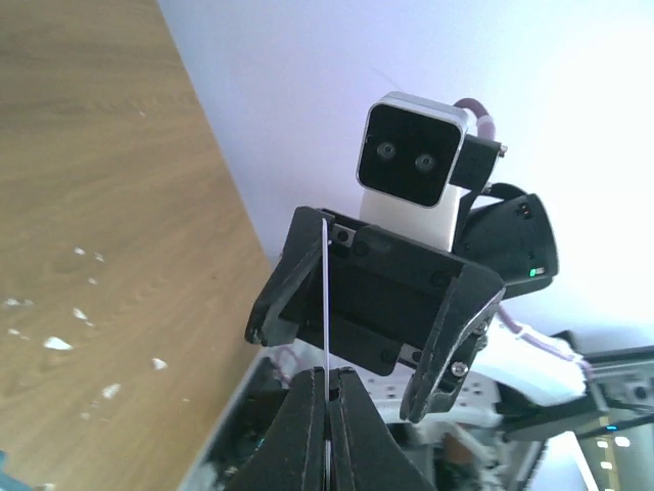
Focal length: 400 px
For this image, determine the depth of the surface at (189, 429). I'd say 46.8 centimetres.
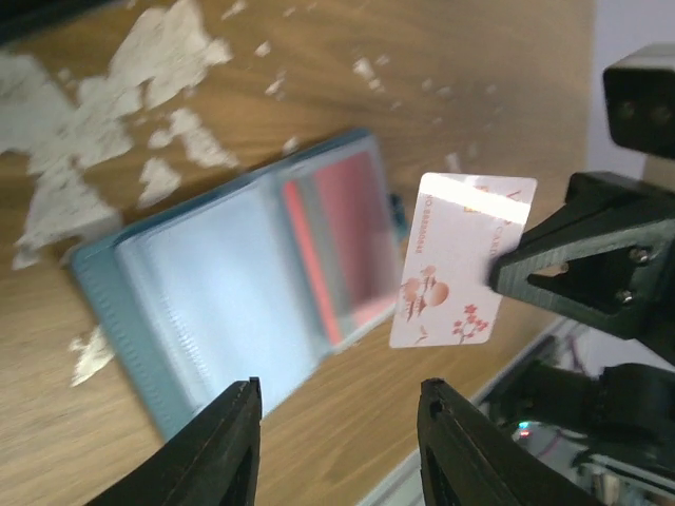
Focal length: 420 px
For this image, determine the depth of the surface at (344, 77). I'd say 21.4 centimetres.
